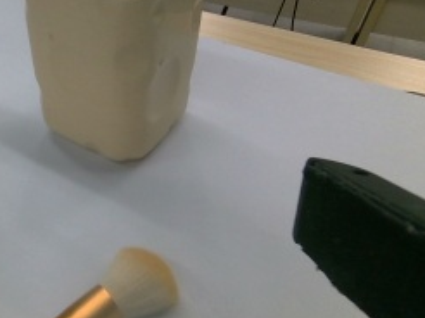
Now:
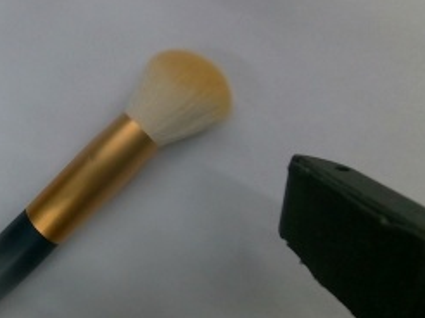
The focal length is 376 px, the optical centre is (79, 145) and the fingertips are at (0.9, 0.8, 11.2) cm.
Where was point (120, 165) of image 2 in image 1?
out of view
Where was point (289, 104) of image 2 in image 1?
[223, 303]
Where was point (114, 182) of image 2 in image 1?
out of view
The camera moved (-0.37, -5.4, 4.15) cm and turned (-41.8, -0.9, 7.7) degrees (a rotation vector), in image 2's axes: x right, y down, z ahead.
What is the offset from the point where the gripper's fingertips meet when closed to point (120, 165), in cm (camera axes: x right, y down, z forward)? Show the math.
Match in image 1: out of view, so can't triangulate
Estimated depth ≈ 11.9 cm
Right of the camera = (x − centre x) × depth ÷ focal length = (120 − 79) × 11.9 ÷ 376 = 1.3 cm
Down from the camera = (y − centre y) × depth ÷ focal length = (165 − 145) × 11.9 ÷ 376 = 0.6 cm
From the fingertips = (right, down, depth) − fingertips = (1.3, 0.6, 11.9) − (0.9, 0.8, 11.2) = (0.4, -0.2, 0.7) cm
Between the fingers? maybe
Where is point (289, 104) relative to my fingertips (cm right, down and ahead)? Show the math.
Match in image 1: (223, 303)
Lens distortion: small
With the camera's turn undone = (223, 303) rotated by (41.8, 0.9, -7.7) degrees = (230, -5)
Shift in y = -5 − 104 = -109 px
Pixels from centre = -5 − 145 = -150 px
Depth = (focal length × move down − pixels from centre × move ahead) ÷ shift = (376 × (-5.4) − (-150) × 4.15) ÷ (-109) = (-2030.4 − (-622.5)) ÷ (-109) = -1407.9 ÷ (-109) = 12.9 cm
Right of the camera = (x − centre x) × depth ÷ focal length = (289 − 79) × 12.9 ÷ 376 = 7.2 cm
Down from the camera = (y − centre y) × depth ÷ focal length = (104 − 145) × 12.9 ÷ 376 = -1.4 cm
From the fingertips = (right, down, depth) − fingertips = (7.2, -1.4, 12.9) − (0.9, 0.8, 11.2) = (6.3, -2.2, 1.7) cm
Between the fingers? no
